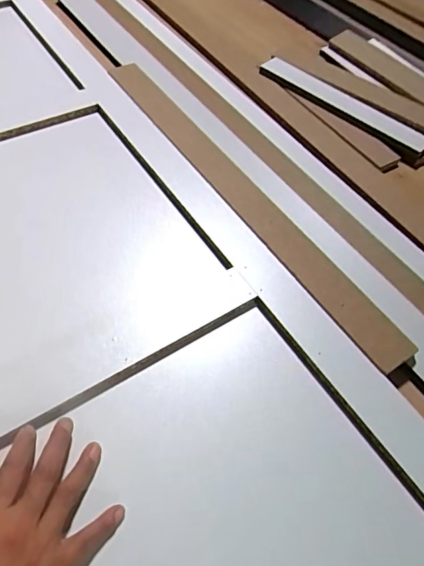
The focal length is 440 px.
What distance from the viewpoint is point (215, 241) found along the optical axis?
0.525 m

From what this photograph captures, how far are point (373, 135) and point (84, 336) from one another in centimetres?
51.9

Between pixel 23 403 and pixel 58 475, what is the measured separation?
0.081 m

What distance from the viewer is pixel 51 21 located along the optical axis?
0.777 meters

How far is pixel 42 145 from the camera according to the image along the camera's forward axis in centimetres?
61.4

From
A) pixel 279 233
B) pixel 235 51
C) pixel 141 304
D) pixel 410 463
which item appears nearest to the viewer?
pixel 410 463

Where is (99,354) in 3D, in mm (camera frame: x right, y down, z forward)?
(-109, 69, 426)

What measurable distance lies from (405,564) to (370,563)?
1.05 inches

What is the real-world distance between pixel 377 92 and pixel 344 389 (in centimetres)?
53.1

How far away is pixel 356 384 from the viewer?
16.97 inches

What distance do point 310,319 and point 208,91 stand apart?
432 millimetres

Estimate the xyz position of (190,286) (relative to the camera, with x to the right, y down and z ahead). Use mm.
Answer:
(-24, 4, 484)

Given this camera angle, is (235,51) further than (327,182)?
Yes

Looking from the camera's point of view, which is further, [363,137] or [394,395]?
[363,137]

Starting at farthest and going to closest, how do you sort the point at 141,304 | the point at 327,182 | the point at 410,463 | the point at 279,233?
the point at 327,182, the point at 279,233, the point at 141,304, the point at 410,463

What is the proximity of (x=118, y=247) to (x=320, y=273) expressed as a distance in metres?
0.243

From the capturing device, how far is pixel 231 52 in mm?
813

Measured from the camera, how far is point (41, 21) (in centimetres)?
77.2

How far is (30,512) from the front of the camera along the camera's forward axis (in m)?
0.320

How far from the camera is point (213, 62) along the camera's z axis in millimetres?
764

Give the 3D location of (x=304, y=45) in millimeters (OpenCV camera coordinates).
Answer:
(173, -447, 816)

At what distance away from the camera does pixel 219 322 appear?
1.518 ft

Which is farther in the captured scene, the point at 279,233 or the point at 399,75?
the point at 399,75
